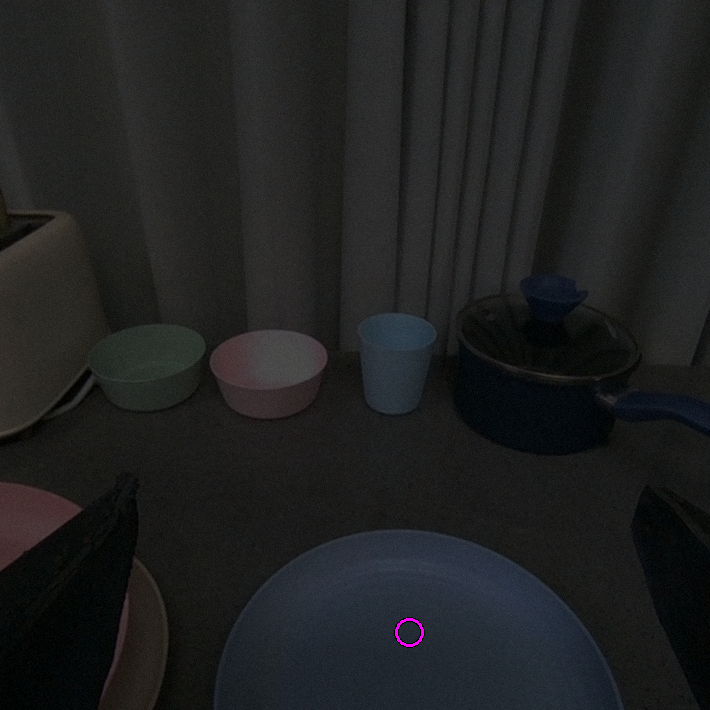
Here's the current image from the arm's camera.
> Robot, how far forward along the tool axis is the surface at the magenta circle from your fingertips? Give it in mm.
168 millimetres
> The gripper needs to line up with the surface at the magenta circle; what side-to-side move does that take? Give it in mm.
40 millimetres to the right
